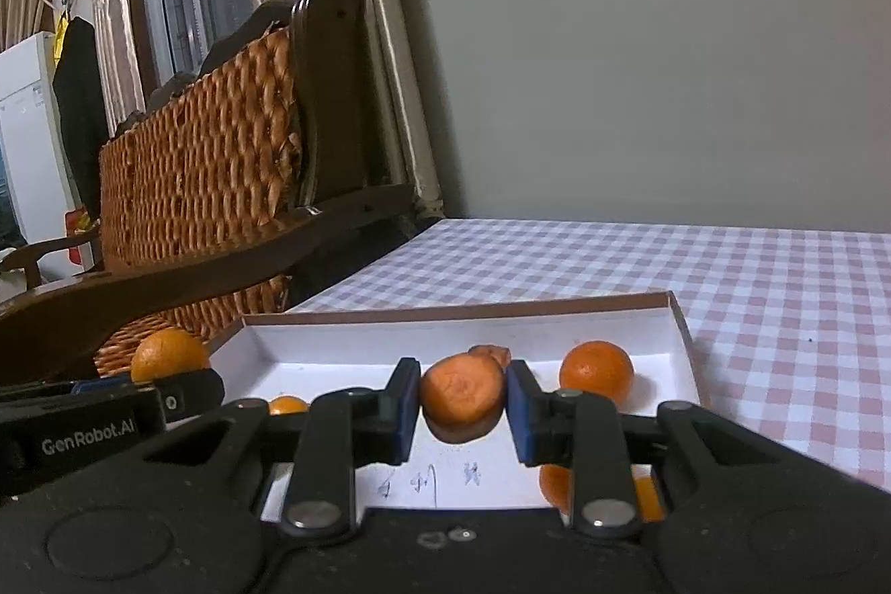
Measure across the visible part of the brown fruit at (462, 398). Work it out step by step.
True size ≈ 2.4 cm
Endpoints: (462, 353), (462, 441)
Apparent size = 441 - 353 = 88 px
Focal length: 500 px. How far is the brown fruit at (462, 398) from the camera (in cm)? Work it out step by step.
Depth = focal length · true size / apparent size = 500 · 2.4 / 88 = 13.6 cm
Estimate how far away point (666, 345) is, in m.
0.294
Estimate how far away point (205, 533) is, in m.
0.048
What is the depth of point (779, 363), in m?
0.262
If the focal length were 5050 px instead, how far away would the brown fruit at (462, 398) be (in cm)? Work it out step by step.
Depth = focal length · true size / apparent size = 5050 · 2.4 / 88 = 137.7 cm
